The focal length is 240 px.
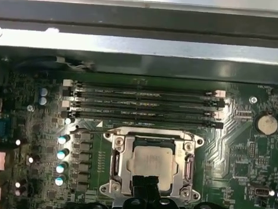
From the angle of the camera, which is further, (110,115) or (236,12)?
(236,12)

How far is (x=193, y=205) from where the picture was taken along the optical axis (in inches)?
9.62

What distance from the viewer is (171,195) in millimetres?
236

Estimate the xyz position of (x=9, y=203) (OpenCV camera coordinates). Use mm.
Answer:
(-132, 101, 238)

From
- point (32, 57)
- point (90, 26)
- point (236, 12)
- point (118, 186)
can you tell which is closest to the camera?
point (90, 26)

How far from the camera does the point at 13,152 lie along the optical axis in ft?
0.740

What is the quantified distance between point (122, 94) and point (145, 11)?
0.499ft

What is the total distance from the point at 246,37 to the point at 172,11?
31mm

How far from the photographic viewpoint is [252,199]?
0.246m

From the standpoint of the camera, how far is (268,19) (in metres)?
0.092

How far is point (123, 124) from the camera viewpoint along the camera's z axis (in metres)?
0.241

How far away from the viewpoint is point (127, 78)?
239 millimetres

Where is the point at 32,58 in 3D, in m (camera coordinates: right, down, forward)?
(-0.084, -0.036, 0.182)

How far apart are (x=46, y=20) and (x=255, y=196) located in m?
0.254

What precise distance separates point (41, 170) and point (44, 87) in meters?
0.085

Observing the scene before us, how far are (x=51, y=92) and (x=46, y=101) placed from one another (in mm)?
12

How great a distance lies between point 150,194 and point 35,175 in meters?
0.156

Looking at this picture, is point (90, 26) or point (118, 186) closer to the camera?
point (90, 26)

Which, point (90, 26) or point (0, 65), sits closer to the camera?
point (90, 26)

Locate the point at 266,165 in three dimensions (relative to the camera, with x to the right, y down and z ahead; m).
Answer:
(0.130, 0.062, 0.246)

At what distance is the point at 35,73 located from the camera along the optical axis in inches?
9.38

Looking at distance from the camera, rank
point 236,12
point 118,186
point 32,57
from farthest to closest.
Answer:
1. point 236,12
2. point 118,186
3. point 32,57

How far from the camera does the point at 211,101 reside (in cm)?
23.4
